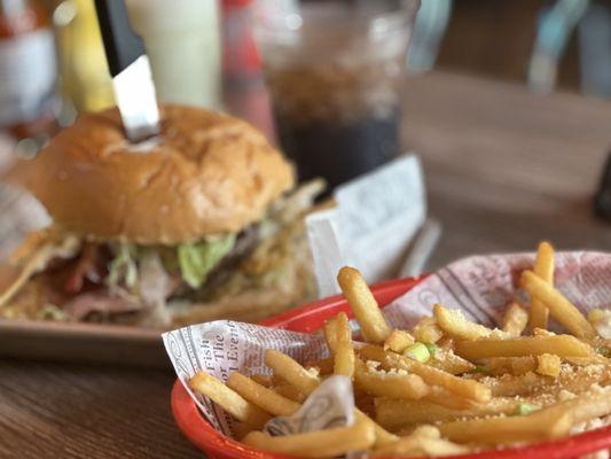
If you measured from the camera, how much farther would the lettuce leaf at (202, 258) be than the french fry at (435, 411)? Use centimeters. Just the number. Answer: 22.5
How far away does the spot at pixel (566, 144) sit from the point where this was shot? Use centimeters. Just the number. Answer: 96.7
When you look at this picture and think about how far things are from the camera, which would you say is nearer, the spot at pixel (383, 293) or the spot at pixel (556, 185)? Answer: spot at pixel (383, 293)
